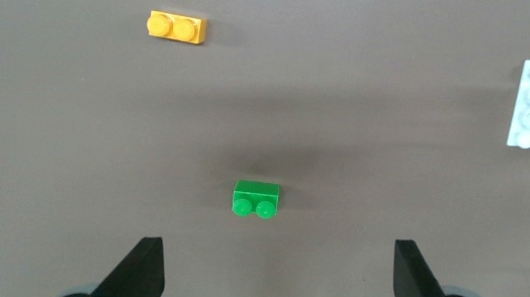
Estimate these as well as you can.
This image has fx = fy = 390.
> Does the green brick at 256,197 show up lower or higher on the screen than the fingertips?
Higher
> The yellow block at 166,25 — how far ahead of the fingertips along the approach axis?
33.1 cm
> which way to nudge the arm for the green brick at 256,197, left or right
Left
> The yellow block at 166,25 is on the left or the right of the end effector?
Left
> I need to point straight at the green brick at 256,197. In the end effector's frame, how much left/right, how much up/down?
Left by 6.0 cm, then down by 10.8 cm
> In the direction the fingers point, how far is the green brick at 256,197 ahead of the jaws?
37.9 cm
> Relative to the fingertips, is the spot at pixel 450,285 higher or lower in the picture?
Lower
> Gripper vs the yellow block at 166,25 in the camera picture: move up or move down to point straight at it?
Up
